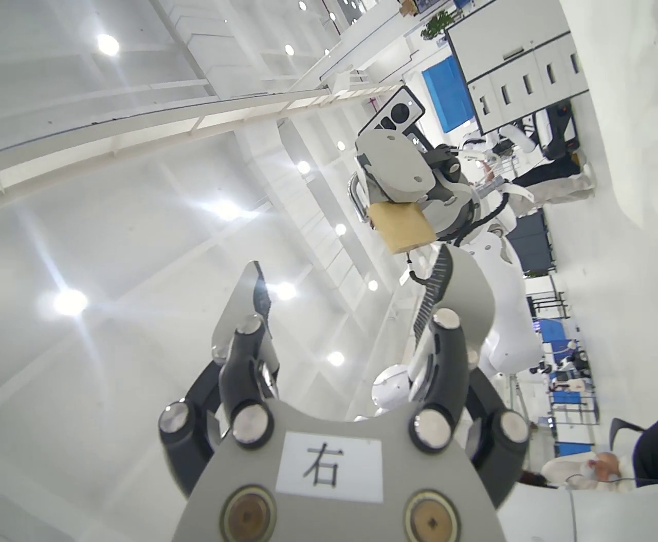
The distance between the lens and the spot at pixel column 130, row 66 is 304.3 centimeters.
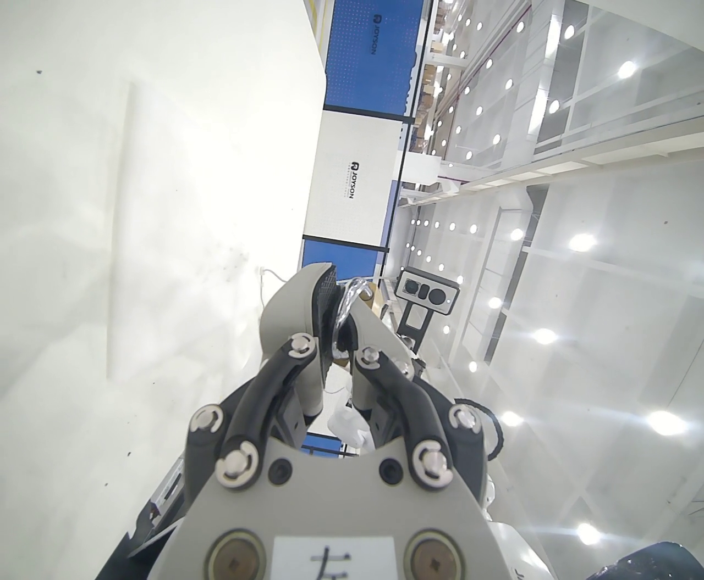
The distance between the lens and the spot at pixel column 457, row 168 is 880.4 centimeters.
